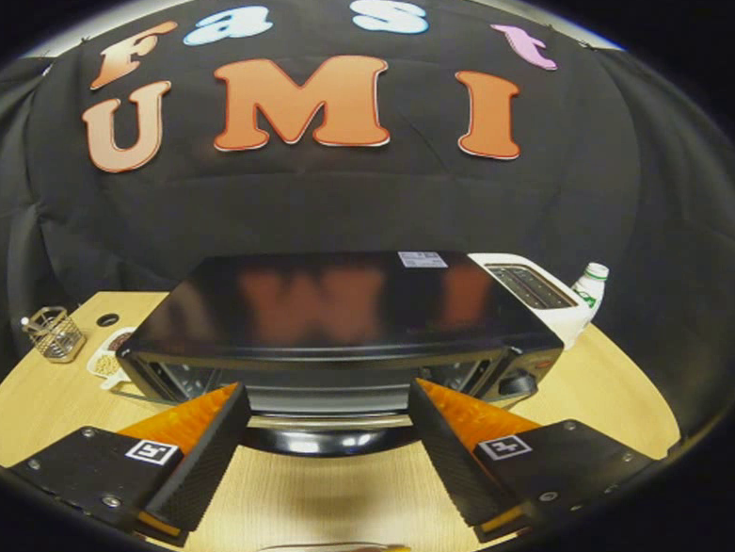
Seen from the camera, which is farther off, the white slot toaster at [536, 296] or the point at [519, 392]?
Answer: white slot toaster at [536, 296]
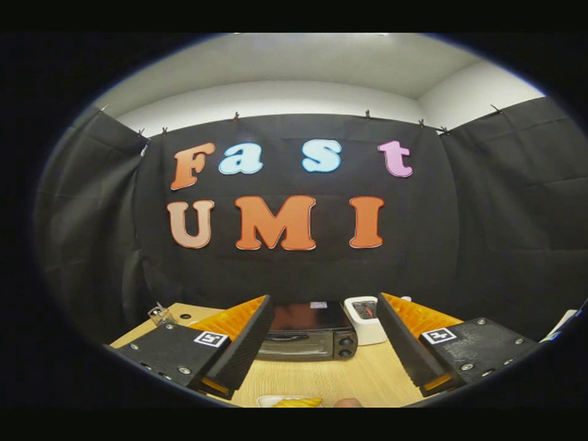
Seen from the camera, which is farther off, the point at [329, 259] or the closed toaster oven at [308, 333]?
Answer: point at [329, 259]
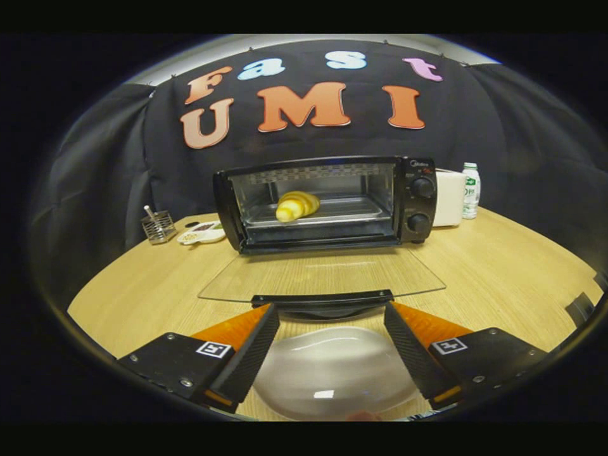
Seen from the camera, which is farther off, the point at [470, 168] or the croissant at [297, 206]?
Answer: point at [470, 168]
